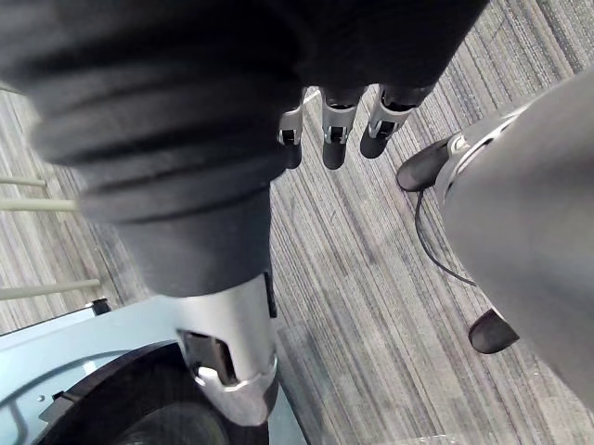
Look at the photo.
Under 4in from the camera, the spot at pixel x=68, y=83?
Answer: yes
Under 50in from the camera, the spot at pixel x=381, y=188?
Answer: yes
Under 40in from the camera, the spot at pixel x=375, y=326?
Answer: yes
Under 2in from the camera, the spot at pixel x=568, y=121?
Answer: no
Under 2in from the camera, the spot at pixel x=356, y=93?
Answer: no
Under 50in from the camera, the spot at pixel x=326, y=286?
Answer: yes
